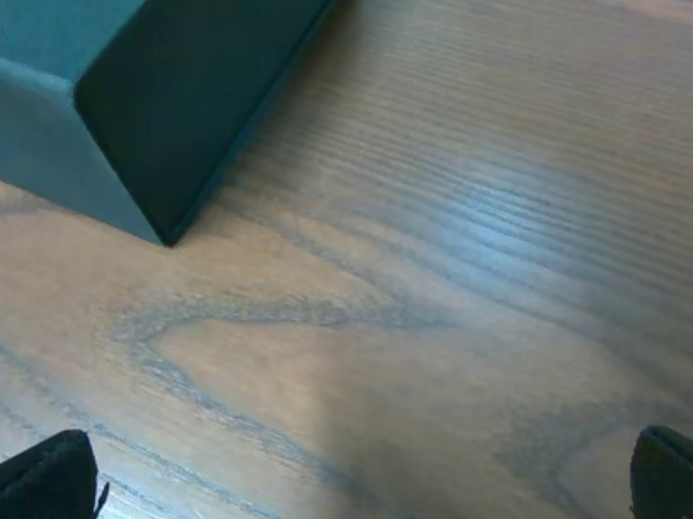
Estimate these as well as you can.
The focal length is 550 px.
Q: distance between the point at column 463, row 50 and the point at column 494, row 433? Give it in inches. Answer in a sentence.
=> The distance of the point at column 463, row 50 from the point at column 494, row 433 is about 6.6 in.
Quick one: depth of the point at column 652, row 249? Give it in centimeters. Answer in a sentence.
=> From the viewpoint of this photo, the point at column 652, row 249 is 19.9 cm away.
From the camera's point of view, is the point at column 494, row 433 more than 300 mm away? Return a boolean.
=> false
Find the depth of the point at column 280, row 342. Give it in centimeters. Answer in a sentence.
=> The camera is separated from the point at column 280, row 342 by 18.9 cm.
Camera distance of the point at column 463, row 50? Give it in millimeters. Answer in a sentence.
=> Looking through the camera, the point at column 463, row 50 is about 249 mm away.
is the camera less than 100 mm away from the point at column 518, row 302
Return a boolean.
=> false
